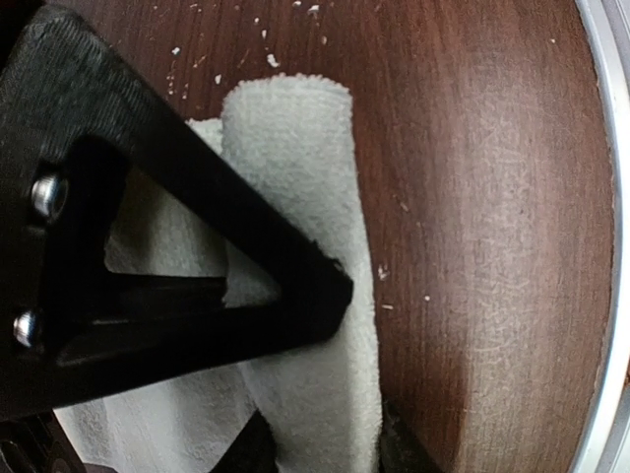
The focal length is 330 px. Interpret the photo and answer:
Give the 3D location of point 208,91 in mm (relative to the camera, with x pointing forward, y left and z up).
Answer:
(105, 41, 56)

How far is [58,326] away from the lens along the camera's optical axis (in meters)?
0.044

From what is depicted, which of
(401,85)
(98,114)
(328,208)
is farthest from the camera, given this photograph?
(401,85)

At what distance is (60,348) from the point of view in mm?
41

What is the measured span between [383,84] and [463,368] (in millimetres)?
89

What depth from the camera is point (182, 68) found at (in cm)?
10.8

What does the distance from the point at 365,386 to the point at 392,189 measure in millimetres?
54

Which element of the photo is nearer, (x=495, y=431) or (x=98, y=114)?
(x=98, y=114)

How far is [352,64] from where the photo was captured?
9.4 centimetres

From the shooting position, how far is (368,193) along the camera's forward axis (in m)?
0.094

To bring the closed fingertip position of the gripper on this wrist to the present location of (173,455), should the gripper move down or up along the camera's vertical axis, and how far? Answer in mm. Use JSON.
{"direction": "down", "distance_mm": 28}

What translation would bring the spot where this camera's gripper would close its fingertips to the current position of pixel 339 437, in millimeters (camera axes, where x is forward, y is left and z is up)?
(-18, -3, 5)

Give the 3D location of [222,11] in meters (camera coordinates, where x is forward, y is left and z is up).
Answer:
(0.104, 0.039, 0.092)

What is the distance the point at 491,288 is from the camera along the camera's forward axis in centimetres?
8.7

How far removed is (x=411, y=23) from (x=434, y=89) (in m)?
0.026

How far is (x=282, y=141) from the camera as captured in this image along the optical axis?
67 millimetres

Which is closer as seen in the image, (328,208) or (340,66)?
(328,208)

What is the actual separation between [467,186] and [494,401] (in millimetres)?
67

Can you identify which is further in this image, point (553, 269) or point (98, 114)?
point (553, 269)

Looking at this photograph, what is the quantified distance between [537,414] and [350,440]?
0.210 feet

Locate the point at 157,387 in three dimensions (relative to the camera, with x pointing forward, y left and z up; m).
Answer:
(0.102, 0.060, -0.051)

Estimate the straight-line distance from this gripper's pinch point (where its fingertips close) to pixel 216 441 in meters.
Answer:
0.041

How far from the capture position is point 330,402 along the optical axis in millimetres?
75

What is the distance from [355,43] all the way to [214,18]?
2.36 inches

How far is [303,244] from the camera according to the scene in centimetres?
6.3

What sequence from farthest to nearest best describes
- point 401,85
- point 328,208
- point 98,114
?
point 401,85, point 328,208, point 98,114

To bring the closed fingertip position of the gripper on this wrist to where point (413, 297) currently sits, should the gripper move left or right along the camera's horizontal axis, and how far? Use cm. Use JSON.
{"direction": "right", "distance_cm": 2.5}
